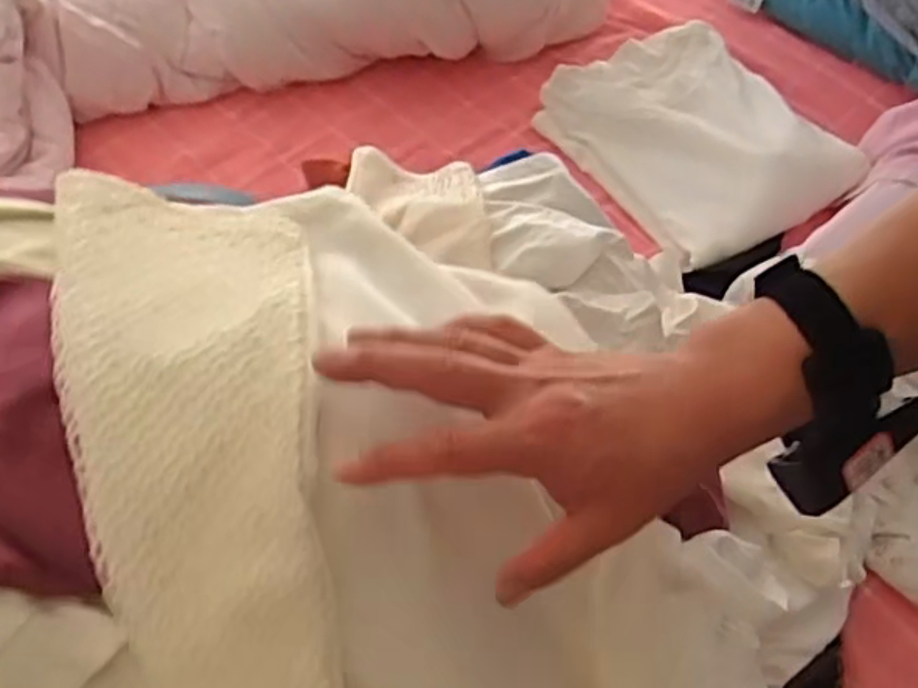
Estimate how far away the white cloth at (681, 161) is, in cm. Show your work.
Endpoints: (617, 49), (800, 225)
Actual size ≈ 28.6 cm
Apparent size = √((800 − 617)² + (225 − 49)²) = 254 px
Focal length ≈ 870 px
Distance = focal length × actual size ÷ apparent size = 870 × 28.6 ÷ 254 = 98.0 cm
